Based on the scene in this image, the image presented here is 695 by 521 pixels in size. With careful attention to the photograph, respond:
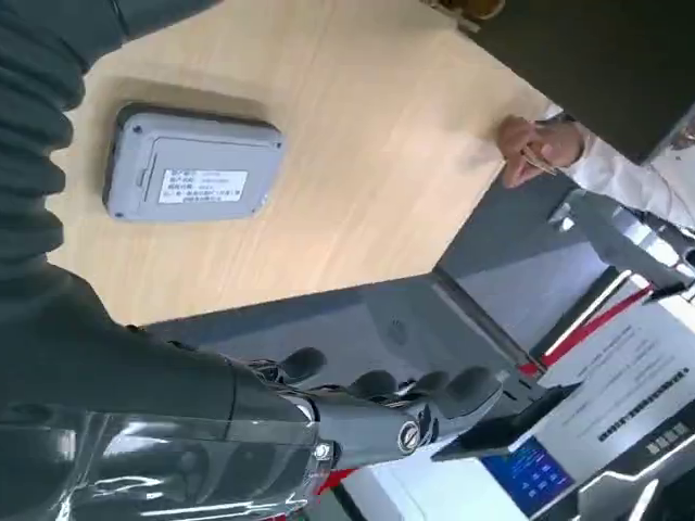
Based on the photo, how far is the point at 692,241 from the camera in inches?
73.47

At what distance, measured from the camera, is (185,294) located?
1.550 ft

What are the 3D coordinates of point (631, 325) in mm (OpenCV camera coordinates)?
(4181, 952, 6589)

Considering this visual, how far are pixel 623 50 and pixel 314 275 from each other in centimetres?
41.4

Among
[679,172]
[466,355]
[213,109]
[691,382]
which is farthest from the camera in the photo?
[691,382]

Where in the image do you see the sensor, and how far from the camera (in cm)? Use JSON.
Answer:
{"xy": [192, 162], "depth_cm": 34.4}

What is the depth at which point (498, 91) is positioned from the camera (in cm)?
55.8

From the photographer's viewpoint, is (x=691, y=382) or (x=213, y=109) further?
(x=691, y=382)

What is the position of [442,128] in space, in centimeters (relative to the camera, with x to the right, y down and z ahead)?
(11.2, -15.4, 54.4)

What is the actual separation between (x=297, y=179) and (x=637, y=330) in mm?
7528

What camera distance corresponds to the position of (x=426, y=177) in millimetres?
598

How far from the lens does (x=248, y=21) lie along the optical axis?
1.046ft

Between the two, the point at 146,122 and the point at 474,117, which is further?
the point at 474,117

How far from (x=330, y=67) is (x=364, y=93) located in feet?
0.172

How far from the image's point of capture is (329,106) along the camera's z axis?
41.7 cm

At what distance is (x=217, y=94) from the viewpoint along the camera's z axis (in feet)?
1.136

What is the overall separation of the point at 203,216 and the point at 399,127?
22.8 cm

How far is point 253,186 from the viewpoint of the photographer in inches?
15.57
